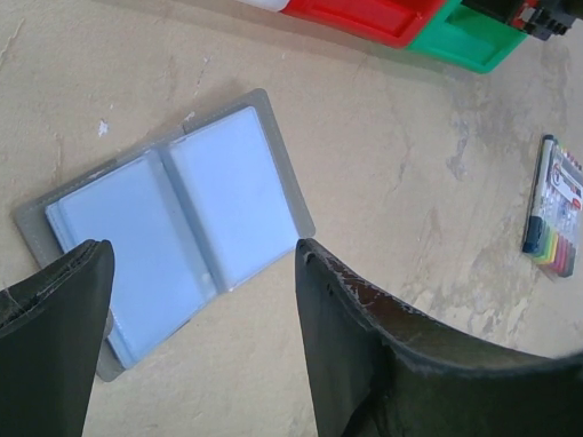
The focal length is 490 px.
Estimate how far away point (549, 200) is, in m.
0.543
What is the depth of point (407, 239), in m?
0.411
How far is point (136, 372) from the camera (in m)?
0.269
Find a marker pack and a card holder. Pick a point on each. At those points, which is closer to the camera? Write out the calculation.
Marker pack: pixel (554, 207), depth ≈ 55.2 cm
Card holder: pixel (177, 220), depth ≈ 27.3 cm
Depths: 27.3 < 55.2
Closer: card holder
